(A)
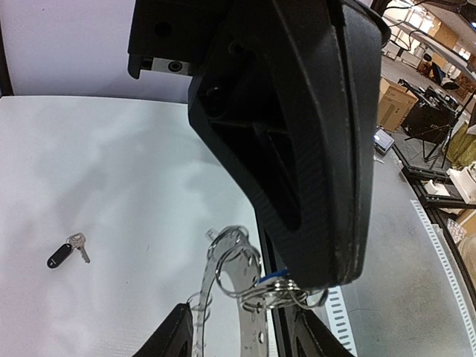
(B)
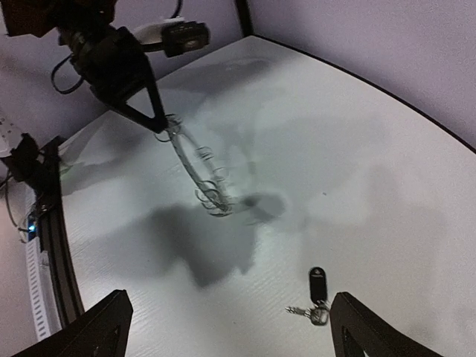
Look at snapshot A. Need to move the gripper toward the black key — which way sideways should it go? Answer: left
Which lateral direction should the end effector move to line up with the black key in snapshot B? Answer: right
